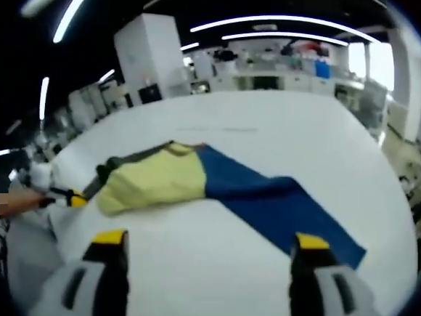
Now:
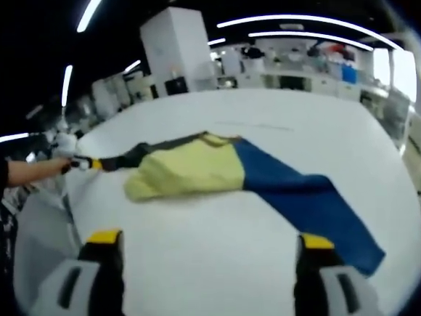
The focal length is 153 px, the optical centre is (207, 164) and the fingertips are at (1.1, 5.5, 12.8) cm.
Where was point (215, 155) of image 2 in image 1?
[179, 165]
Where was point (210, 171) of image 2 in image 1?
[173, 181]
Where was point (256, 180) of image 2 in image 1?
[218, 187]
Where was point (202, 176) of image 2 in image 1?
[164, 187]
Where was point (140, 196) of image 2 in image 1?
[112, 210]
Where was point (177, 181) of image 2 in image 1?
[142, 194]
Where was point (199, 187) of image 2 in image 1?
[163, 198]
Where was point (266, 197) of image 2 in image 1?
[228, 204]
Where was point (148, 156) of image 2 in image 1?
[114, 171]
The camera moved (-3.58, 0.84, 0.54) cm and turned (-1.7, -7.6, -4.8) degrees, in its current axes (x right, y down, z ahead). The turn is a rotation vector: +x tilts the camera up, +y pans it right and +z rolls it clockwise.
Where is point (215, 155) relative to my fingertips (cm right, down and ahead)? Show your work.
In image 1: (179, 165)
Lens distortion: small
With the camera's turn undone = (179, 165) rotated by (1.7, 7.6, 4.8) degrees = (200, 159)
Shift in x = 200 − 215 = -15 px
Pixels from centre = 200 − 207 = -7 px
Depth = (focal length × move right − pixels from centre × move ahead) / shift = (153 × (-3.58) − (-7) × 0.54) / (-15) = (-547.74 − (-3.78)) / (-15) = -543.96 / (-15) = 36.3 cm
Right of the camera ≈ 2.1 cm
Down from the camera ≈ -2.0 cm
Offset = (right, down, depth) − fingertips = (2.1, -2.0, 36.3) − (1.1, 5.5, 12.8) = (1.0, -7.5, 23.5) cm
Would the fingertips close on that exact spot? no
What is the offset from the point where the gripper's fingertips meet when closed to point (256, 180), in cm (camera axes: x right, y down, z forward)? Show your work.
In image 1: (218, 187)
Lens distortion: too large to triangulate
Estimated depth ≈ 25.7 cm
Right of the camera ≈ 8.7 cm
Down from the camera ≈ 2.9 cm
Offset = (right, down, depth) − fingertips = (8.7, 2.9, 25.7) − (1.1, 5.5, 12.8) = (7.6, -2.6, 12.9) cm
Would the fingertips close on that exact spot? no
